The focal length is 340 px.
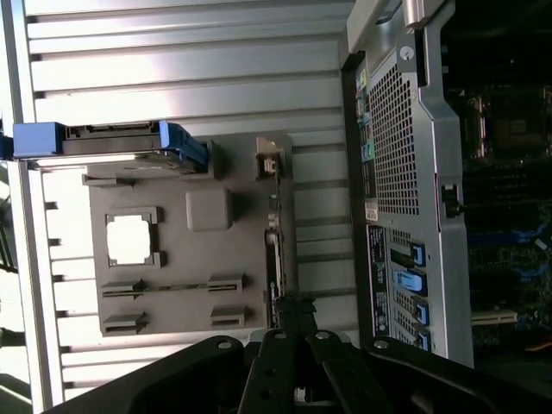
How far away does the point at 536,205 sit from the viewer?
1.161 feet

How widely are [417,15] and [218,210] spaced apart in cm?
17.4

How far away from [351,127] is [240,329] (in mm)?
246

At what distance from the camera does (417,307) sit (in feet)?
0.782

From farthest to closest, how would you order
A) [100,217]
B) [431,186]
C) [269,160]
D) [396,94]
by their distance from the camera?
[100,217] → [269,160] → [396,94] → [431,186]

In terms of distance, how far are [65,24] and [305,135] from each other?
28.5cm

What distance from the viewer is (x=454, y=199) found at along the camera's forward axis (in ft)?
0.667

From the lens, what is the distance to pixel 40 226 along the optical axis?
36.8cm

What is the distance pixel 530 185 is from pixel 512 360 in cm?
18.0

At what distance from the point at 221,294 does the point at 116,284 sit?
10.8cm

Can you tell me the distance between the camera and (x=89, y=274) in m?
0.371

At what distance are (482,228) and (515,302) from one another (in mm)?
87

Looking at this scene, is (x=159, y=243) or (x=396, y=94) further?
(x=159, y=243)

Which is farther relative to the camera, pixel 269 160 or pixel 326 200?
pixel 326 200

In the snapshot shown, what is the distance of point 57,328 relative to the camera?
0.373 metres

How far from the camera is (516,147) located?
1.148 ft

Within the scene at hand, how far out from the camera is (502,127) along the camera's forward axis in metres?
0.349

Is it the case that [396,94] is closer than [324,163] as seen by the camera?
Yes

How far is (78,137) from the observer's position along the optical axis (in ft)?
0.698

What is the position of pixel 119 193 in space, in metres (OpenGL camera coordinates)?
(-0.166, 0.019, -0.360)

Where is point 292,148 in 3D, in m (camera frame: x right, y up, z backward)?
(0.019, 0.068, -0.368)

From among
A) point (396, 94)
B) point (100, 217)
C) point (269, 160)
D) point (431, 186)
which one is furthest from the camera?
point (100, 217)

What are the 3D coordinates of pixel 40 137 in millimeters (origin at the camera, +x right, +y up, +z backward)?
(-145, 46, -208)
